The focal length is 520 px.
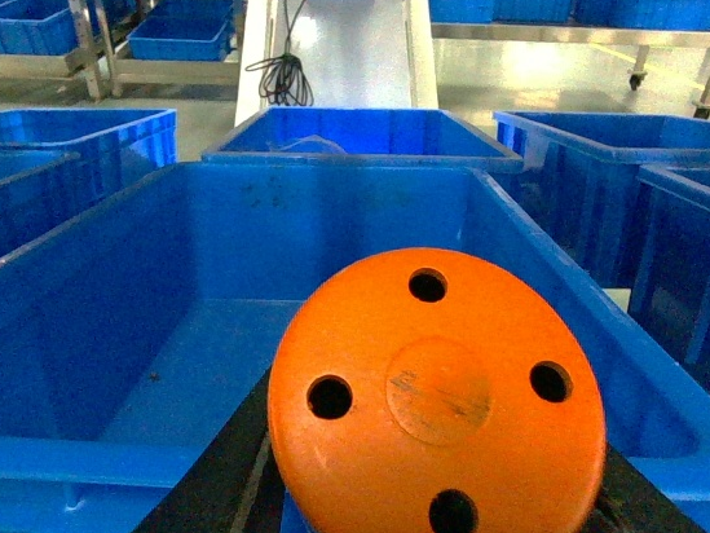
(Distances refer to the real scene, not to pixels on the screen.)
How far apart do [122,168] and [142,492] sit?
2.264 feet

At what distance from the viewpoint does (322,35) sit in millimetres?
1144

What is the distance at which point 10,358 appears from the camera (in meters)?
0.276

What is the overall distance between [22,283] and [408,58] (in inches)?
41.44

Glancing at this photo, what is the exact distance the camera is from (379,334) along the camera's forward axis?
0.068m

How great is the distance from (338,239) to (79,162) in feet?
0.979

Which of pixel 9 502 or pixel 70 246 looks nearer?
pixel 9 502

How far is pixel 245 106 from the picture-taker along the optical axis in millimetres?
1269

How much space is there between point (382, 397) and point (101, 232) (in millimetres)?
363

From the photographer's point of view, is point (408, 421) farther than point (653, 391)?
No

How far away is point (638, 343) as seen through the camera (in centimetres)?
21.6

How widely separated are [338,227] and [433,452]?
49.1cm

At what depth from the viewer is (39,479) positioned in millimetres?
147

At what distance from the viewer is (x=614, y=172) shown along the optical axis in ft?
1.893

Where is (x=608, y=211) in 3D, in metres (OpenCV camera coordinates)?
(0.290, -0.063, 0.600)

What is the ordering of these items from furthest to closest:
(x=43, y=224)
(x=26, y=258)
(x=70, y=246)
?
(x=43, y=224), (x=70, y=246), (x=26, y=258)

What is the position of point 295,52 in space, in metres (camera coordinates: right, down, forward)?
(-0.133, -0.477, 1.146)

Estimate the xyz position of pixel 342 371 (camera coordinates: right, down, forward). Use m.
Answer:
(-0.002, 0.013, 0.066)

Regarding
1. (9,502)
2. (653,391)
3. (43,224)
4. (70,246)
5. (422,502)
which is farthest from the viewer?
(43,224)

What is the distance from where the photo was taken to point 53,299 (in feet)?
1.027

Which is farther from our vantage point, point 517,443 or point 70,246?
point 70,246

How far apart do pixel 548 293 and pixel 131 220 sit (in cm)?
32.3

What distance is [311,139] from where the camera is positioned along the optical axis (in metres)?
0.792
